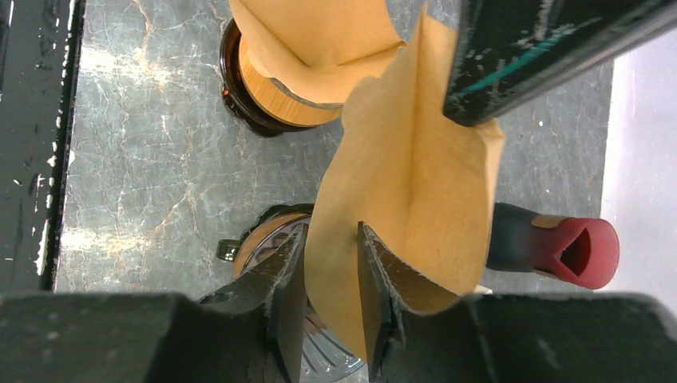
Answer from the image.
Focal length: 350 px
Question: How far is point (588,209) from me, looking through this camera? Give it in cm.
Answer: 53.5cm.

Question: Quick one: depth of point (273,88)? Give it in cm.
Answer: 25.5cm.

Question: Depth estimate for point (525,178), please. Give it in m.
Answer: 0.484m.

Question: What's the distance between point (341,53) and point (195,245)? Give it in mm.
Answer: 220mm.

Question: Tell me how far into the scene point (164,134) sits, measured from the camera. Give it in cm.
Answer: 31.7cm.

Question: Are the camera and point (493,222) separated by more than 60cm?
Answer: Nope.

